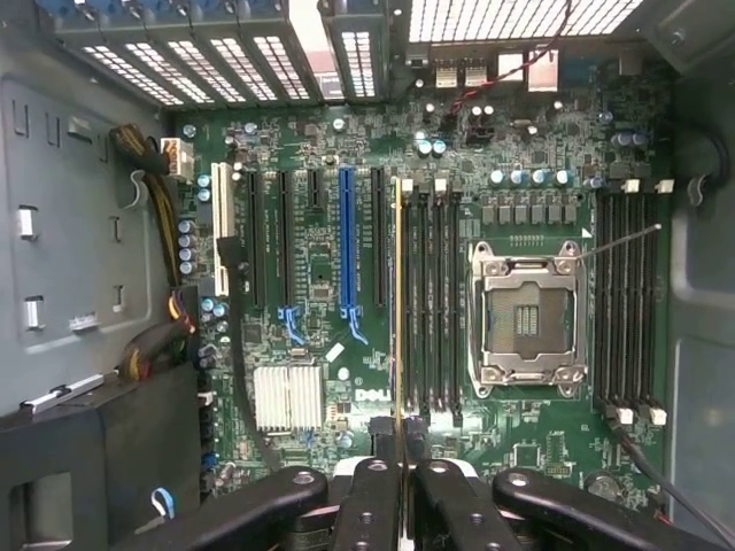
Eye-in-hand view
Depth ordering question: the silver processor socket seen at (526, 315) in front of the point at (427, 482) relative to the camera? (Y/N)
N.
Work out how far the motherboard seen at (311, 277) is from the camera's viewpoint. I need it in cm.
30.3cm.
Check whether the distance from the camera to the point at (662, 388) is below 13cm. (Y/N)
N.
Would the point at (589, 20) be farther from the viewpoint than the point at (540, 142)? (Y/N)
N.
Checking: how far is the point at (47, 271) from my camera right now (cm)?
19.7cm.
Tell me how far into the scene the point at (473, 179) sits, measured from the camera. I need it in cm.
29.3cm.
